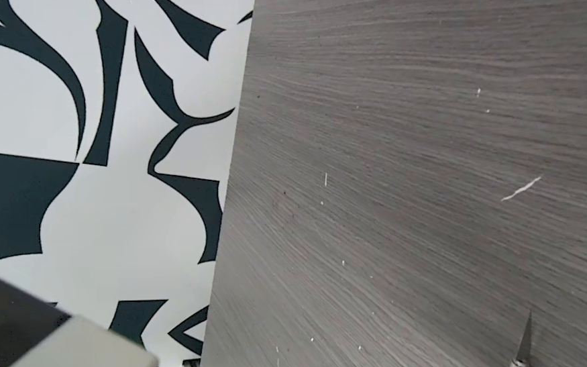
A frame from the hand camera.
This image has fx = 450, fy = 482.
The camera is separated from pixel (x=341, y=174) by 337 mm.
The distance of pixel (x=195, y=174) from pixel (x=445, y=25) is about 446 mm.
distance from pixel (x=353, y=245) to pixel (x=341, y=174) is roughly 53 mm
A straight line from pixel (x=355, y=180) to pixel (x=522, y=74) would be 146 mm long.
